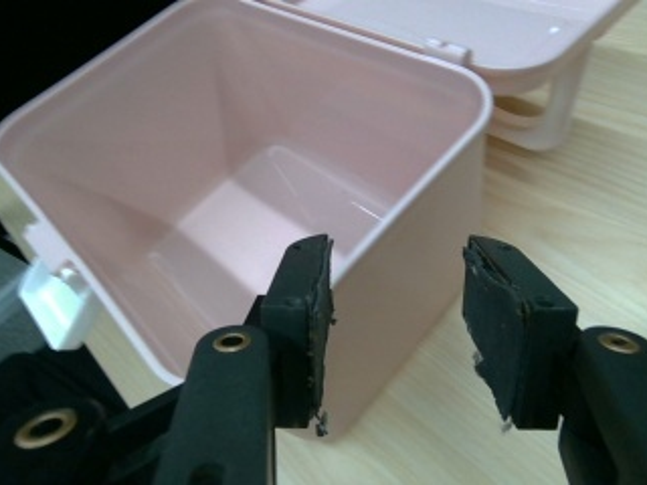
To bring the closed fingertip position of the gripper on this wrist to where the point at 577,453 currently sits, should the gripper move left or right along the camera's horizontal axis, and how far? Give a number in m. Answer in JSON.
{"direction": "right", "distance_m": 0.022}

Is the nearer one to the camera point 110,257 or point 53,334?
point 53,334

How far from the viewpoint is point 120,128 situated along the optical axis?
0.283 meters

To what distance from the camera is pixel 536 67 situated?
0.616 feet

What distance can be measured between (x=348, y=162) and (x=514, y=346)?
0.842 feet

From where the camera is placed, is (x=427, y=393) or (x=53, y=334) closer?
(x=53, y=334)

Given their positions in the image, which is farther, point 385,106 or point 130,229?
point 130,229

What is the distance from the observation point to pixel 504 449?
20.8cm

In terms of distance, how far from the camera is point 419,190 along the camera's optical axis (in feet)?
0.482

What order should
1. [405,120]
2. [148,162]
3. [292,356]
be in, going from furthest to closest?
[148,162] > [405,120] > [292,356]

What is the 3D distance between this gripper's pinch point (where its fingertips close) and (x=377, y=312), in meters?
0.069

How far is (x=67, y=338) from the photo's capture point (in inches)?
7.19

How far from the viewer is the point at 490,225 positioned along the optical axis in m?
0.276

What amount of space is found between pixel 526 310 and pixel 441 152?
0.517 ft

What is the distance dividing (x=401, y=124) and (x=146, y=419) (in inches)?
7.61

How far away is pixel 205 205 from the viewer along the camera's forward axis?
357 millimetres

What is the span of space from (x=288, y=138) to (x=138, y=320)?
9.37 inches

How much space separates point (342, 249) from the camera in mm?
298

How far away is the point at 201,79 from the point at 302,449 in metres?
0.240

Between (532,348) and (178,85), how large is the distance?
11.20 inches

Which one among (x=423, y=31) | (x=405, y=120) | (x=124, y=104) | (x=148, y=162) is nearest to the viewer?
(x=405, y=120)

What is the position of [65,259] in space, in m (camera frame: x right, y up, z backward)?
(-0.098, -0.007, -0.175)

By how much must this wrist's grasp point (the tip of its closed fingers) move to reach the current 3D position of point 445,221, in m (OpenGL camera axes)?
(0.033, 0.017, -0.068)

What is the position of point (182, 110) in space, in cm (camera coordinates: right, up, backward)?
(-9.4, 9.0, -30.5)

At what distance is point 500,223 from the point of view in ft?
0.902

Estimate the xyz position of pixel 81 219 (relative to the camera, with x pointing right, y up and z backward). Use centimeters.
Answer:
(-15.3, 1.5, -29.2)

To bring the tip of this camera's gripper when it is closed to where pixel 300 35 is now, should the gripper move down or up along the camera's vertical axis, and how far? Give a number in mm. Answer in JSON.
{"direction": "up", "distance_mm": 121}
